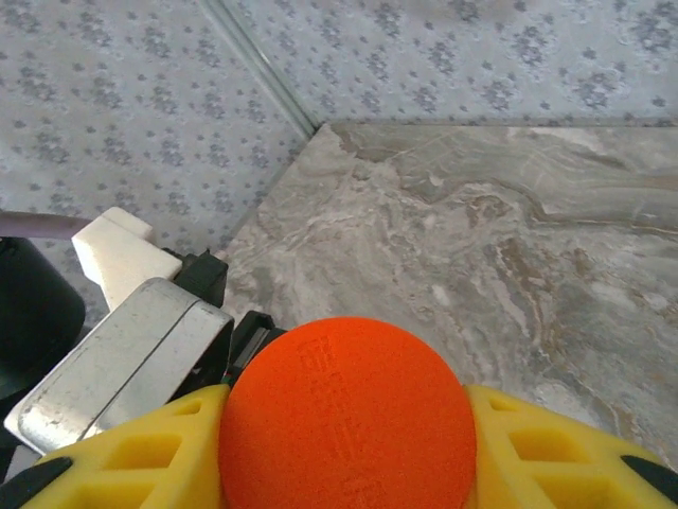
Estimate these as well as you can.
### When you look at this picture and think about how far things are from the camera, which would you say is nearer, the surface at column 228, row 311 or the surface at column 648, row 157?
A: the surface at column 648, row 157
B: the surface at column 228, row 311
A

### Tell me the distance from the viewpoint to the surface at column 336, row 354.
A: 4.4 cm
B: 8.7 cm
B

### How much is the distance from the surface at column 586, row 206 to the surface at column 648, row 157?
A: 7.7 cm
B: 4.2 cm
A

